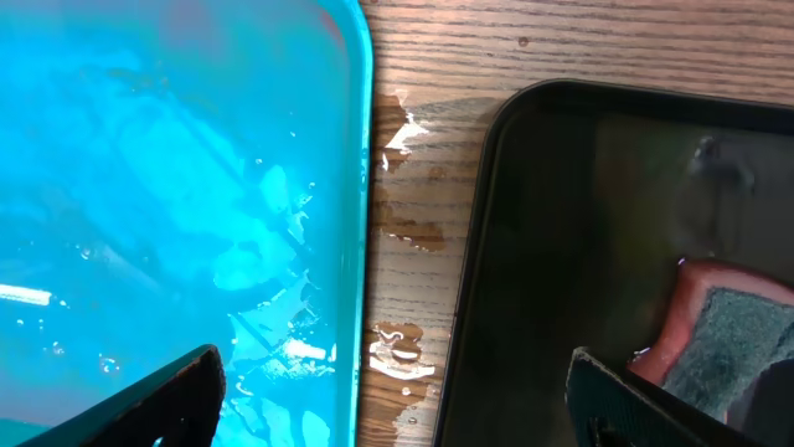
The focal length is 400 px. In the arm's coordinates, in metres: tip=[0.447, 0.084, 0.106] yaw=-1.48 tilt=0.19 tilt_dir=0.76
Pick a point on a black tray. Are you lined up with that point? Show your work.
Black tray: at (558, 250)
Spot straight below the gripper: (421, 231)
Gap right in the image ≈ 0.065 m
Gap up in the image ≈ -0.005 m
Image right, in the arm's axes = (cos(yaw), sin(yaw)) = (cos(-1.48), sin(-1.48)) = (0.091, -0.996)
Image up, in the arm's axes = (-sin(yaw), cos(yaw)) = (0.996, 0.091)
Move = gap right × image right + gap up × image up = 0.065 × (0.091, -0.996) + (-0.005) × (0.996, 0.091) = (0.001, -0.065) m
Target = tip + move = (0.447, 0.084) + (0.001, -0.065) = (0.448, 0.019) m
Length of the move = √(0.001² + (-0.065)²) = 0.065 m
Lined up (within 0.02 m)? 0.065 ≥ 0.02, so no
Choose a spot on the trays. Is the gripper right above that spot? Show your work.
Trays: at (310, 342)
Spot straight below the gripper: (421, 231)
Gap right in the image ≈ -0.059 m
Gap up in the image ≈ -0.066 m
Image right, in the arm's axes = (cos(yaw), sin(yaw)) = (cos(-1.48), sin(-1.48)) = (0.091, -0.996)
Image up, in the arm's axes = (-sin(yaw), cos(yaw)) = (0.996, 0.091)
Move = gap right × image right + gap up × image up = -0.059 × (0.091, -0.996) + (-0.066) × (0.996, 0.091) = (-0.071, 0.053) m
Target = tip + move = (0.447, 0.084) + (-0.071, 0.053) = (0.376, 0.137) m
Length of the move = √((-0.071)² + 0.053²) = 0.089 m
Lined up (within 0.02 m)? 0.089 ≥ 0.02, so no
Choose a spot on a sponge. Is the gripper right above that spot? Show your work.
Sponge: at (726, 335)
Spot straight below the gripper: (421, 231)
Gap right in the image ≈ 0.127 m
Gap up in the image ≈ -0.030 m
Image right, in the arm's axes = (cos(yaw), sin(yaw)) = (cos(-1.48), sin(-1.48)) = (0.091, -0.996)
Image up, in the arm's axes = (-sin(yaw), cos(yaw)) = (0.996, 0.091)
Move = gap right × image right + gap up × image up = 0.127 × (0.091, -0.996) + (-0.030) × (0.996, 0.091) = (-0.018, -0.129) m
Target = tip + move = (0.447, 0.084) + (-0.018, -0.129) = (0.429, -0.045) m
Length of the move = √((-0.018)² + (-0.129)²) = 0.130 m
Lined up (within 0.02 m)? 0.130 ≥ 0.02, so no
